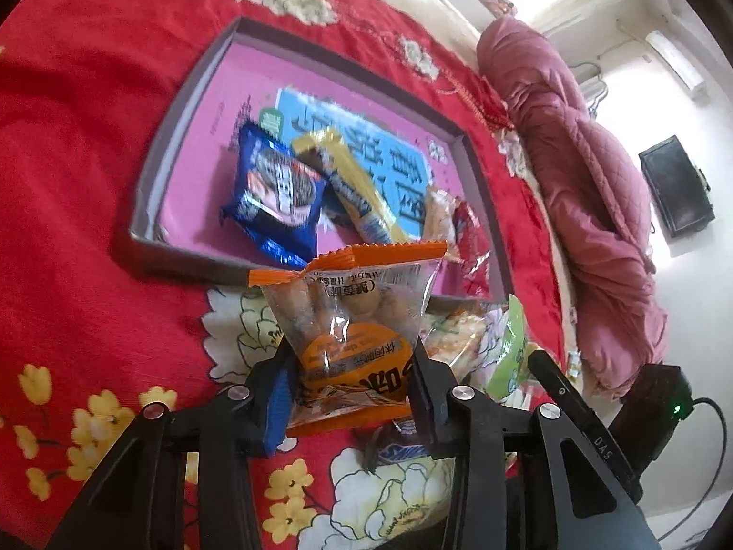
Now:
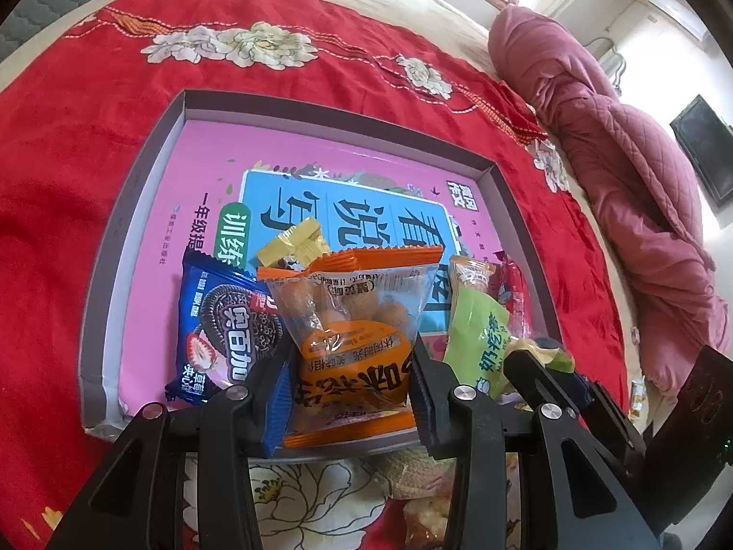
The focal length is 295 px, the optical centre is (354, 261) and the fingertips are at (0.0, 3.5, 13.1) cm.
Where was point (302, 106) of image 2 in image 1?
[330, 53]
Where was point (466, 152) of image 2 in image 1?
[444, 120]
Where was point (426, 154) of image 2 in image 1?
[414, 114]
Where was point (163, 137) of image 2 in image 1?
[218, 49]
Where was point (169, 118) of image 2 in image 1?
[224, 36]
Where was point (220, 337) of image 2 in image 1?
[271, 180]
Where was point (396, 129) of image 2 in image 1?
[395, 88]
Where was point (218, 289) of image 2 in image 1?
[269, 150]
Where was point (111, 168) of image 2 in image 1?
[169, 57]
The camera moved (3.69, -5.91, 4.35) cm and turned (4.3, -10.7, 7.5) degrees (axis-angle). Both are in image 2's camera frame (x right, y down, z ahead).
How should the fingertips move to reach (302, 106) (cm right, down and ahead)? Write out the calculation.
Same point in image 1: (330, 53)
Lens distortion: too large to triangulate
Depth ≈ 20.4 cm
Right of the camera ≈ -4.0 cm
Down from the camera ≈ -12.0 cm
From the fingertips = (right, down, depth) - fingertips = (-4.0, -12.0, 20.4) - (0.0, 3.5, 13.1) = (-4.0, -15.5, 7.3) cm
Between the fingers? no
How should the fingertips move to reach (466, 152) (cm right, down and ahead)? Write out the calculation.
Same point in image 1: (444, 120)
Lens distortion: too large to triangulate
Depth ≈ 25.9 cm
Right of the camera ≈ 10.9 cm
Down from the camera ≈ -10.6 cm
From the fingertips = (right, down, depth) - fingertips = (10.9, -10.6, 25.9) - (0.0, 3.5, 13.1) = (10.9, -14.1, 12.8) cm
Between the fingers? no
